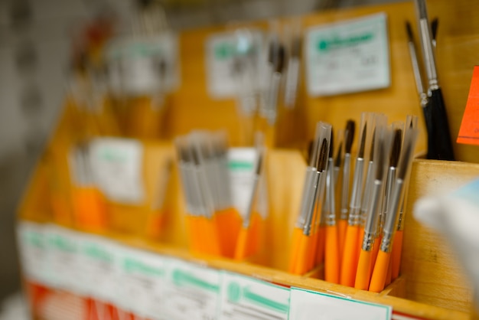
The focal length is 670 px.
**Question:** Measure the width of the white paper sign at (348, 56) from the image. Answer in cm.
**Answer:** 6.9

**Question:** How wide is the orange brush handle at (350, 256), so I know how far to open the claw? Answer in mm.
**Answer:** 10

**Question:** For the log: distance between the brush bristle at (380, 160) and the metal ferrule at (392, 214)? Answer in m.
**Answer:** 0.035

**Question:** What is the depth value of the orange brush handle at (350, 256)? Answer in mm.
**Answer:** 448

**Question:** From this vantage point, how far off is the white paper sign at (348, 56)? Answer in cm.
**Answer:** 51.7

